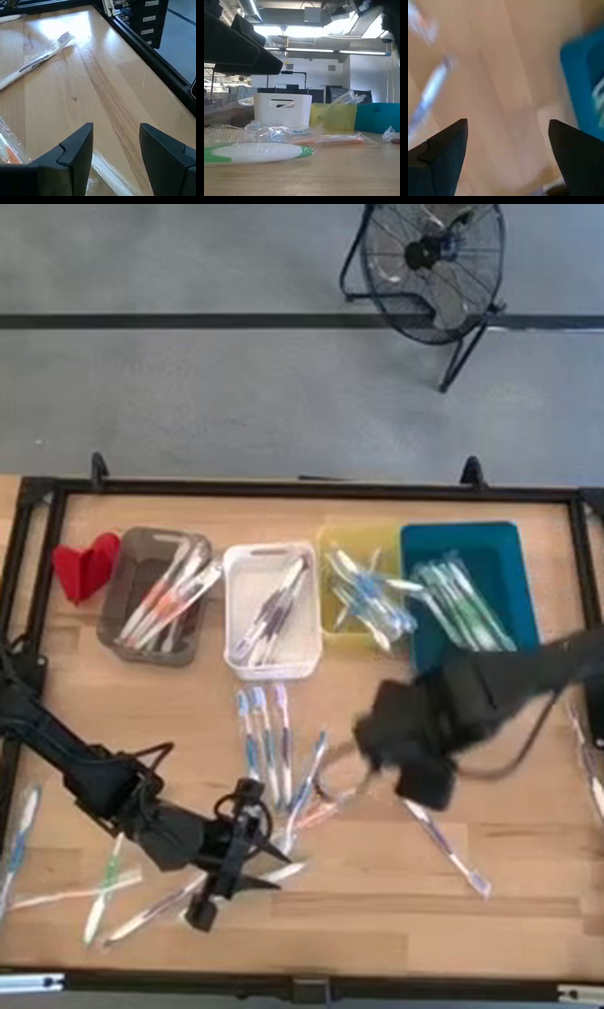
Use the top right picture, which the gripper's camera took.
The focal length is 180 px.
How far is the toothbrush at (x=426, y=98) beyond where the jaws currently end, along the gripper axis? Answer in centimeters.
11.8cm
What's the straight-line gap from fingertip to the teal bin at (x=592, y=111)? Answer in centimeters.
15.2cm
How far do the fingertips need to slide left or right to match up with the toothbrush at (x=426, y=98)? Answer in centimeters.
Left: 9.8cm
